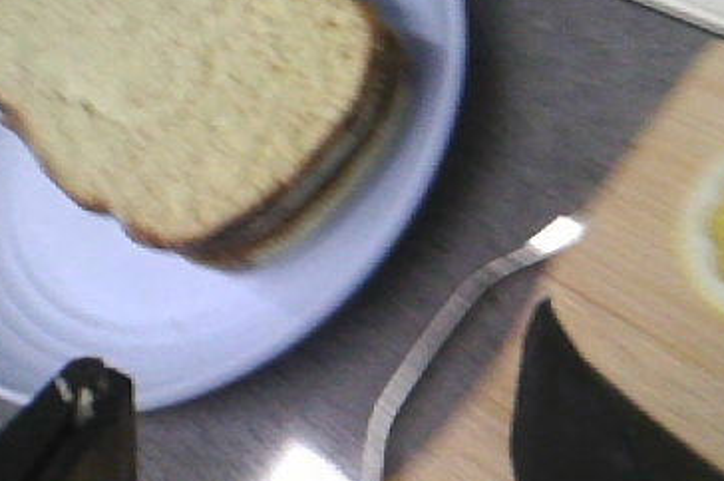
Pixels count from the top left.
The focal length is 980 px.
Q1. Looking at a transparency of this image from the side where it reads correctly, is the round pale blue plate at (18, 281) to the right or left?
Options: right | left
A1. left

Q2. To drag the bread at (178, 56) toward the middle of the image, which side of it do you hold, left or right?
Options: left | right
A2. right

